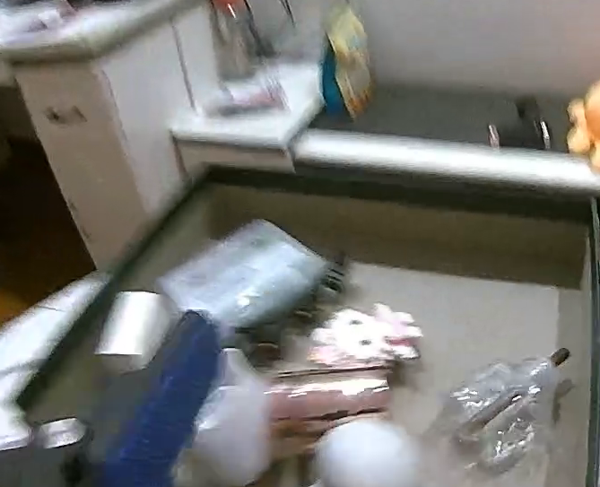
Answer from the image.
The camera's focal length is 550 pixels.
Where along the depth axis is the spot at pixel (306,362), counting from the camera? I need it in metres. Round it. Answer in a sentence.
The distance from the camera to the spot at pixel (306,362) is 0.32m.

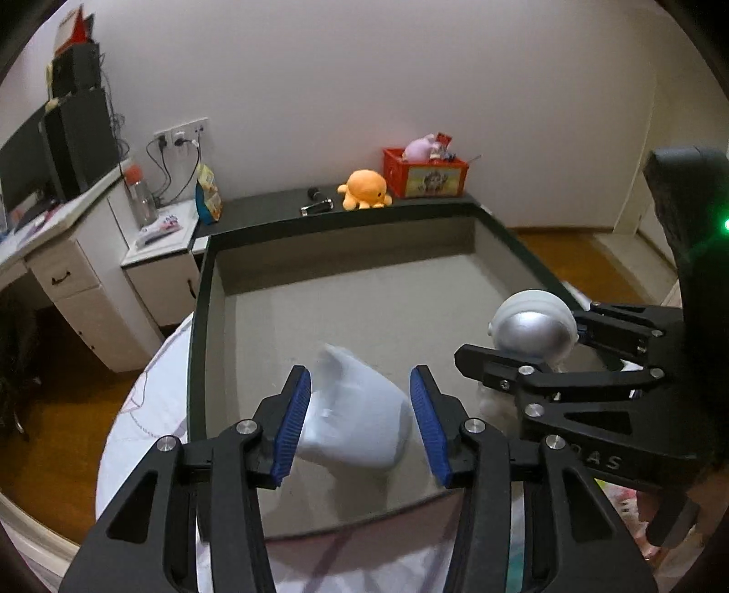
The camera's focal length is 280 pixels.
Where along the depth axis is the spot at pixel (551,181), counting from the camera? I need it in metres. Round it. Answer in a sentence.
The distance from the camera to the spot at pixel (551,181) is 1.46m.

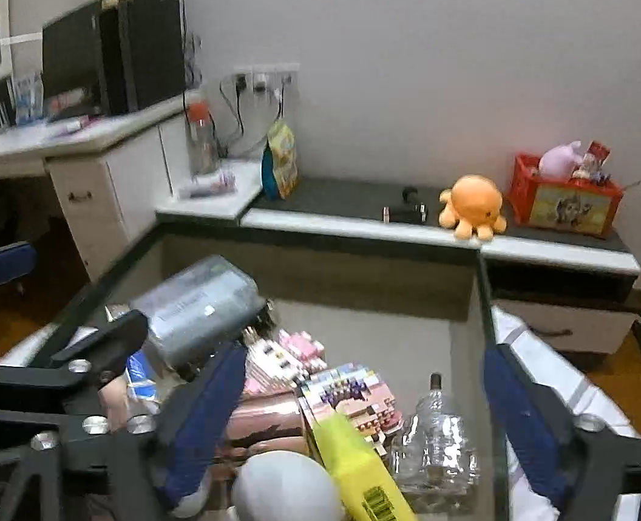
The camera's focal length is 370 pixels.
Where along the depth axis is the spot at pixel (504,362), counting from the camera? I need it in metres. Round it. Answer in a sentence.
The distance from the camera to the spot at pixel (504,362) is 0.09m.

